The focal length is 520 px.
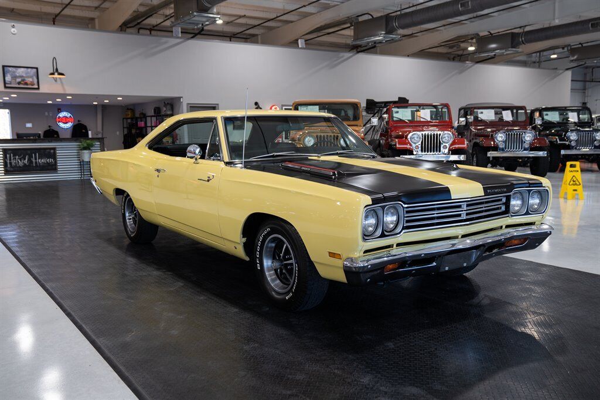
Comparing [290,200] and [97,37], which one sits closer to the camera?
[290,200]

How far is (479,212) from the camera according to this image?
3.29 m

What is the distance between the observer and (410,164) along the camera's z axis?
3.96 m

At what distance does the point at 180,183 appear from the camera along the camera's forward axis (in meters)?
4.17

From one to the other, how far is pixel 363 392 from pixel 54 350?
176 cm

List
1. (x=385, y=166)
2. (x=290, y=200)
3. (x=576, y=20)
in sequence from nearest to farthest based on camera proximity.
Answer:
(x=290, y=200) < (x=385, y=166) < (x=576, y=20)

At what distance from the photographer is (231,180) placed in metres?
3.61

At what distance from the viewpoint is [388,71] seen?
64.0 feet

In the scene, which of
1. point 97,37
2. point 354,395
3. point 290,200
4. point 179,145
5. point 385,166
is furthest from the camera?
point 97,37

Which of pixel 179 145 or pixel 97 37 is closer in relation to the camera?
pixel 179 145

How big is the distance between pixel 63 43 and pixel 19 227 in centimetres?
875

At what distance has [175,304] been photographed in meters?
3.64

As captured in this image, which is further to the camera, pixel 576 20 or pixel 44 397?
pixel 576 20

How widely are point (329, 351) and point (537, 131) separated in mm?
13230

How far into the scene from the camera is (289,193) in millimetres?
3117

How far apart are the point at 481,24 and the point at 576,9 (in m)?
3.61

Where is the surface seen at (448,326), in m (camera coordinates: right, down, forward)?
(0.92, 0.79, 3.21)

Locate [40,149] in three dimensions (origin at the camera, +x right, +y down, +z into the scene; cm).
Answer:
(-697, -134, 1383)

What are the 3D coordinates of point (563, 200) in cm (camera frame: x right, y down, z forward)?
(455, 1, 888)

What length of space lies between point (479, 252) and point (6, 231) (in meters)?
5.69

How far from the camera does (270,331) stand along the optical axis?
3.14 m

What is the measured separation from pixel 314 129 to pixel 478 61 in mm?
23753

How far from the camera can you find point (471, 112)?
13.2 meters
